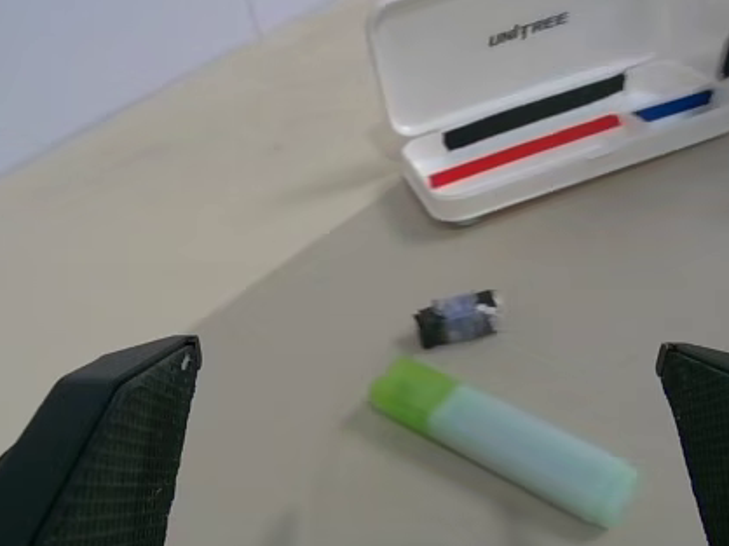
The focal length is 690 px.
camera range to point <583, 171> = 14.1 in
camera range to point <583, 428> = 9.2 in
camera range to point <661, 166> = 14.1 in
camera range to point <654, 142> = 14.1 in
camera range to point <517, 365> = 10.5 in
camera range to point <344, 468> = 9.7 in
